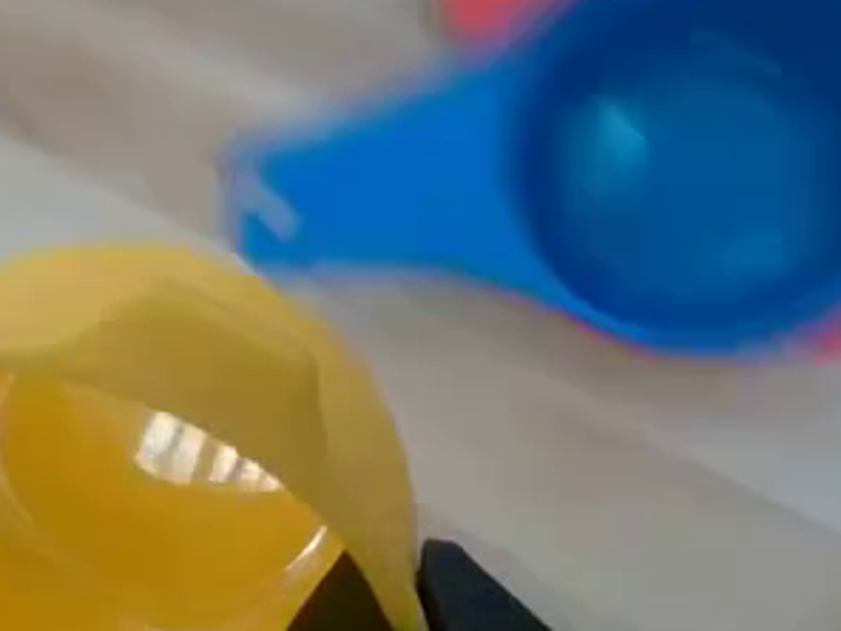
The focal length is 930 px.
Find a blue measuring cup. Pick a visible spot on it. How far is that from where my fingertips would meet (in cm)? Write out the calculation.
Where the fingertips would meet: pixel (390, 586), depth ~ 10.9 cm
Blue measuring cup: pixel (669, 166), depth ~ 20.2 cm
Ahead = object depth - fingertip depth = 20.2 - 10.9 = 9.3 cm
Right of the fingertips ~ 7.1 cm
Down from the fingertips ~ -7.6 cm
Straight-line distance = sqrt(ahead**2 + right**2 + down**2) = sqrt(9.3**2 + 7.1**2 + (-7.6)**2) = 14.0 cm
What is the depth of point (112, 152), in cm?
28.0
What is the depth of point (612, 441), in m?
0.235
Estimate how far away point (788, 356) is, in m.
0.219
